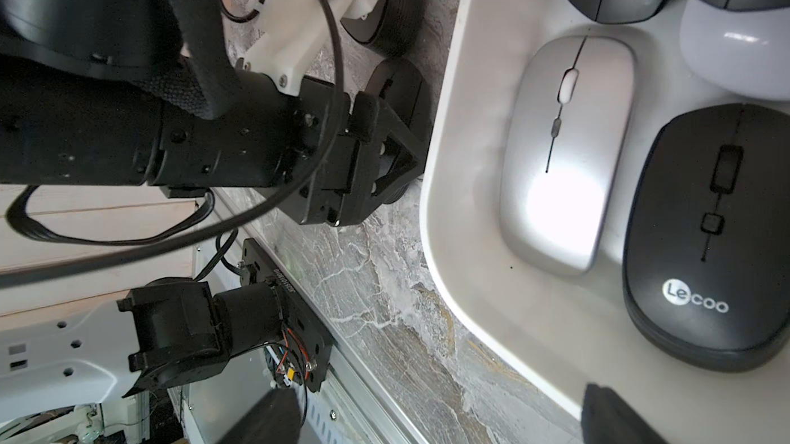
The silver mouse at (575, 93): lateral and vertical shift needed to align the TCP? No need to be exact.
right 58 millimeters and up 48 millimeters
The white mouse at (786, 53): lateral and vertical shift needed to align the TCP? No need to be exact.
right 117 millimeters and up 69 millimeters
The black mouse at (726, 225): lateral and vertical shift needed to align the TCP? No need to be exact.
right 100 millimeters and up 18 millimeters
Please estimate how far the silver mouse at (575, 93) lies ahead of the gripper tips along its pointing axis. No need to be exact.
approximately 109 millimeters
Approach-axis distance from fingertips to the black mouse at (726, 225), please. No need to be exact.
approximately 53 millimeters
Question for the scene: gripper goes 57 millimeters ahead in its facing direction — is the white mouse at (786, 53) still beyond it?
yes
